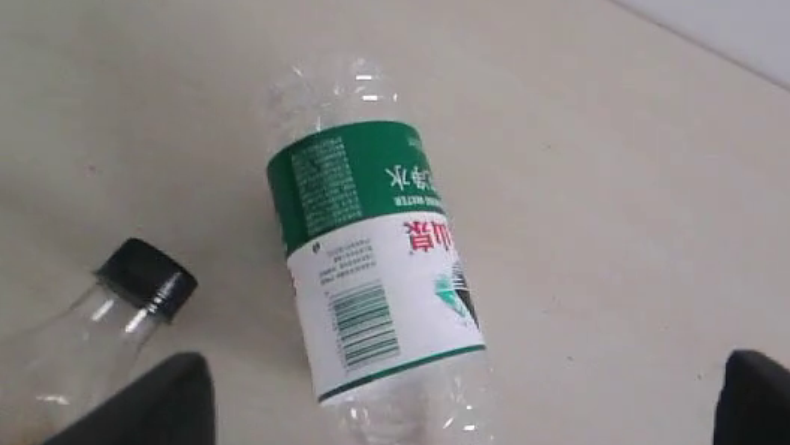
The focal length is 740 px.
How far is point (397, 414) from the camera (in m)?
0.293
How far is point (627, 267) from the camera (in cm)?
33.6
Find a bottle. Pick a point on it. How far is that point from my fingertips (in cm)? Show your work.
Where the fingertips would meet: pixel (473, 402), depth ≈ 12.0 cm
Bottle: pixel (383, 300), depth ≈ 24.3 cm
Forward = object depth - fingertip depth = 24.3 - 12.0 = 12.3 cm
Right of the fingertips ≈ -3.0 cm
Down from the fingertips ≈ -0.1 cm
Total distance = √(forward² + right² + down²) = √(12.3² + (-3.0)² + (-0.1)²) = 12.7 cm
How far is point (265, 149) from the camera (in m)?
0.321
